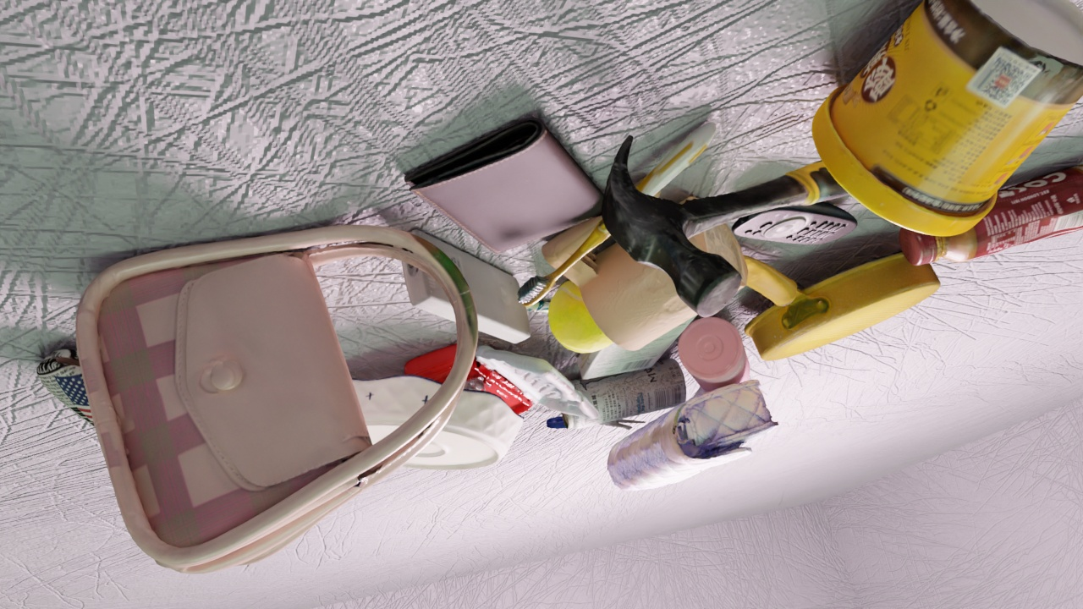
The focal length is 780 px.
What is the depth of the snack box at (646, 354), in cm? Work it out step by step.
Opposite edges: (578, 357), (692, 320)
True size ~ 12.3 cm
Size in pixels = sqrt((692 - 578)**2 + (357 - 320)**2) = 120 px
Depth = focal length * true size / size in pixels = 780 * 12.3 / 120 = 80.0 cm
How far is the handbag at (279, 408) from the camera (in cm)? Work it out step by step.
Opposite edges: (74, 338), (477, 338)
True size ~ 25.2 cm
Size in pixels = 477 - 74 = 403 px
Depth = focal length * true size / size in pixels = 780 * 25.2 / 403 = 48.8 cm
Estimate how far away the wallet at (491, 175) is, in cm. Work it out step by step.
Opposite edges: (405, 175), (601, 197)
True size ~ 13.0 cm
Size in pixels = sqrt((601 - 405)**2 + (197 - 175)**2) = 197 px
Depth = focal length * true size / size in pixels = 780 * 13.0 / 197 = 51.5 cm
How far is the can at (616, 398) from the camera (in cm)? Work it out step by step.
Opposite edges: (547, 420), (686, 387)
True size ~ 16.9 cm
Size in pixels = sqrt((686 - 547)**2 + (420 - 387)**2) = 143 px
Depth = focal length * true size / size in pixels = 780 * 16.9 / 143 = 92.2 cm
